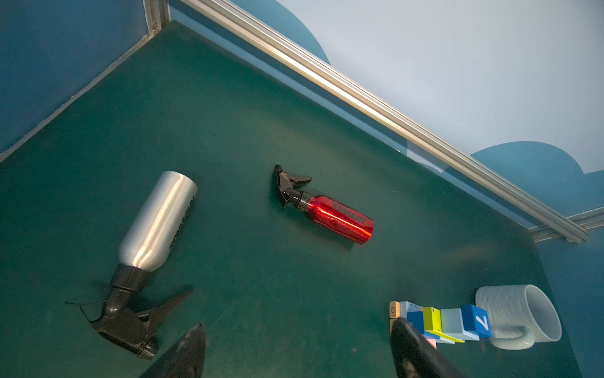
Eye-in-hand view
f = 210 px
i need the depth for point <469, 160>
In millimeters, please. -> Close to 509 mm.
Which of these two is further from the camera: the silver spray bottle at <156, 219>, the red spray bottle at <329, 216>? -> The more distant is the red spray bottle.
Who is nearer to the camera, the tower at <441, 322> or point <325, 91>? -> Looks like the tower at <441, 322>.
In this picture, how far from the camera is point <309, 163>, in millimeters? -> It's roughly 417 mm from the lens.
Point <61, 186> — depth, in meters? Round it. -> It's roughly 0.25 m from the lens.
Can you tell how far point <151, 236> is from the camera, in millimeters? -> Looks like 229 mm.
